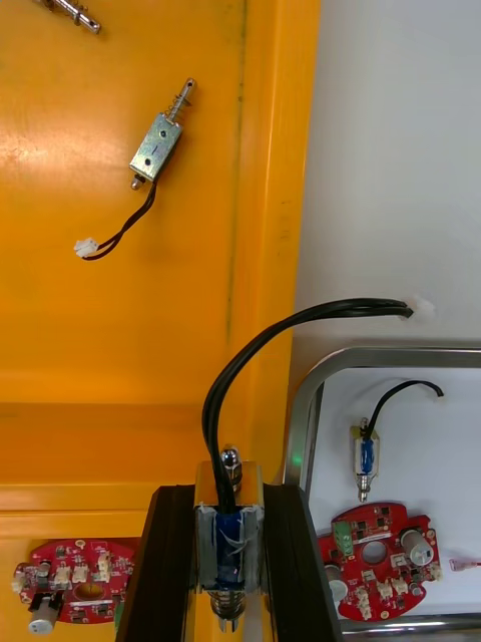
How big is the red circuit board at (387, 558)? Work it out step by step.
Physical size ≈ 7.1 cm
Edges: (341, 573), (436, 544)
Size in the image = √((436 − 341)² + (573 − 544)²) = 99 px
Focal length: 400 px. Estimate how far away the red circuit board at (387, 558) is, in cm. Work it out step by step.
Depth = focal length × physical size ÷ size in the image = 400 × 7.1 ÷ 99 = 28.7 cm
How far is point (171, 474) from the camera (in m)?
0.185
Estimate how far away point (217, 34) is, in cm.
19.2
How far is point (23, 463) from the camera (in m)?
0.187
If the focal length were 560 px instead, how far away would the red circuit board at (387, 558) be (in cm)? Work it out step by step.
Depth = focal length × physical size ÷ size in the image = 560 × 7.1 ÷ 99 = 40.2 cm
